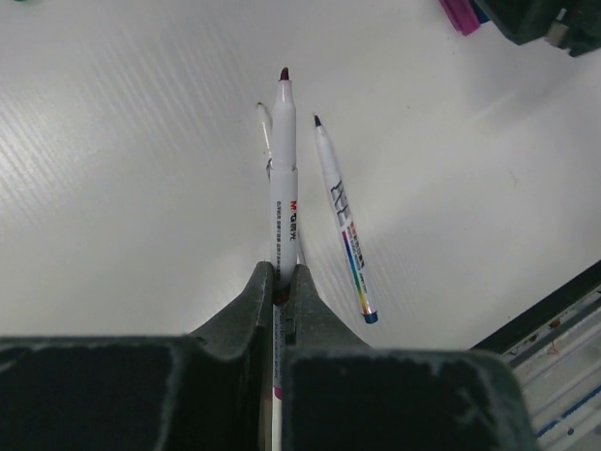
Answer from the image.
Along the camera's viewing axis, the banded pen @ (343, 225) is 9.2 inches out.
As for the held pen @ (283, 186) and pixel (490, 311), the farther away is pixel (490, 311).
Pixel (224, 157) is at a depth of 8.6 inches.
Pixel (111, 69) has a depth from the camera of 7.9 inches.
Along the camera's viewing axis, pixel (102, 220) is 8.1 inches out.
